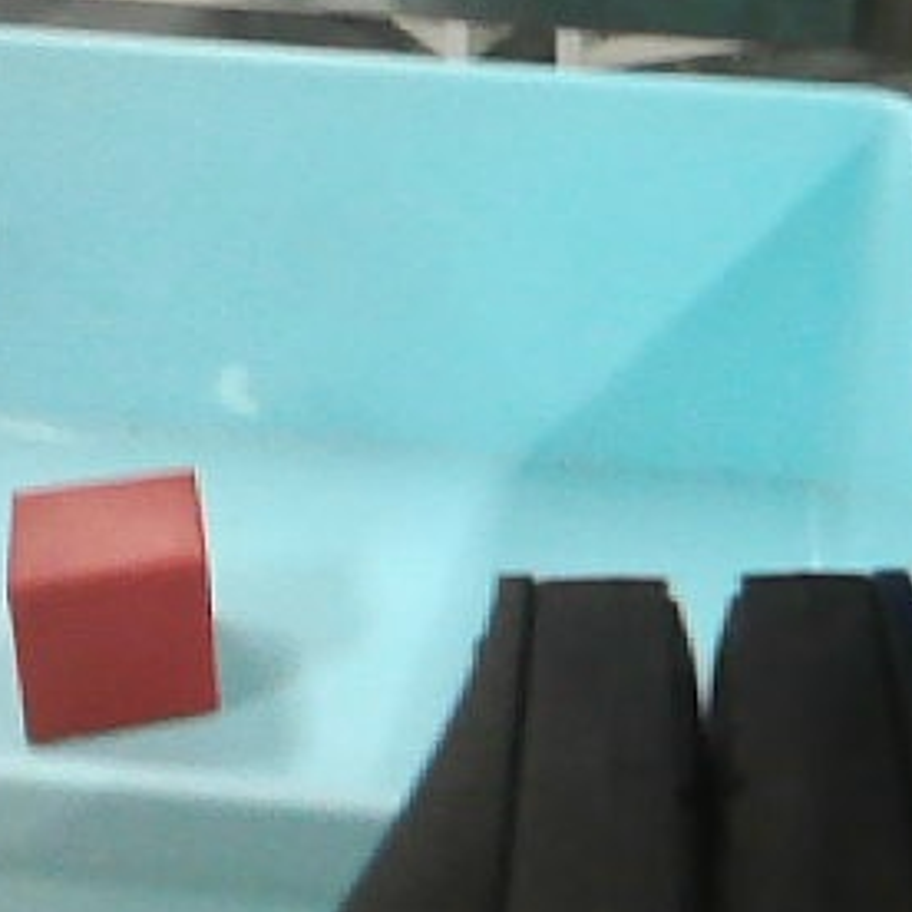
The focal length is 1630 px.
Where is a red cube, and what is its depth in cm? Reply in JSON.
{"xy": [107, 556], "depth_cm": 29.4}
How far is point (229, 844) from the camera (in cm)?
17.1
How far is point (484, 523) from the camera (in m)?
0.377
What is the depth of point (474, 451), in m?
0.406
